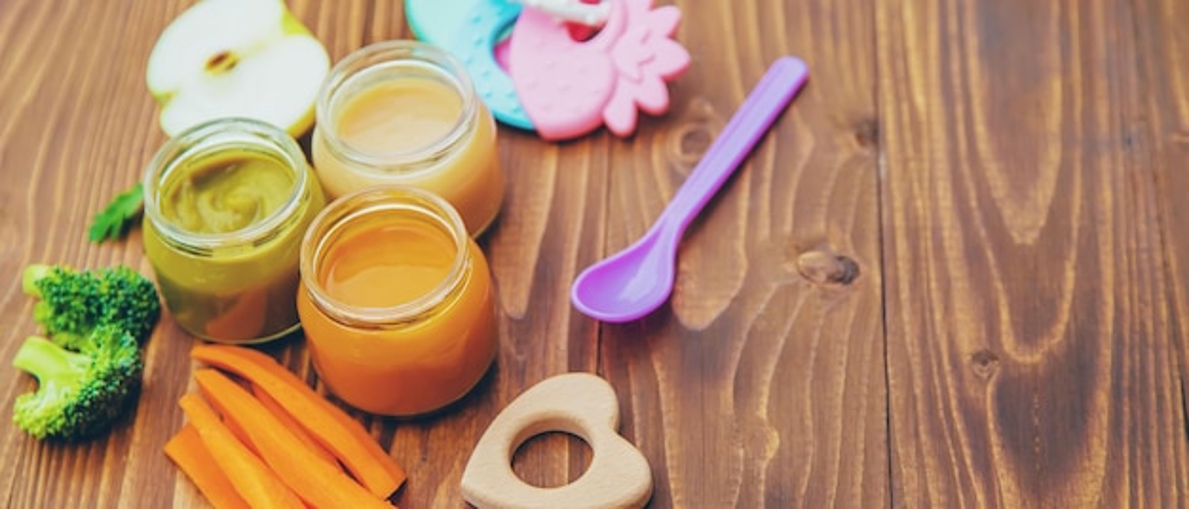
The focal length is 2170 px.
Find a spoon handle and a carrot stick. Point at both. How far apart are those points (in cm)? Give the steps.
Spoon handle: pixel (736, 141), depth ≈ 74.9 cm
Carrot stick: pixel (310, 414), depth ≈ 69.0 cm
Difference across the image ≈ 16.6 cm
Depth difference = 74.9 − 69.0 = 5.9 cm
Distance = √(difference across the image² + depth difference²) = √(16.6² + 5.9²) = 17.6 cm
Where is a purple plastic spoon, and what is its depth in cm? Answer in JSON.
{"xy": [660, 244], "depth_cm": 72.6}
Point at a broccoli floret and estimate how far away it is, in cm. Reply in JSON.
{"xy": [92, 301], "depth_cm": 70.5}
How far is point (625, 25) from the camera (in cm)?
76.2
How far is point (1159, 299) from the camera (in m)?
0.71
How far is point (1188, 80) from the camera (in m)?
0.76
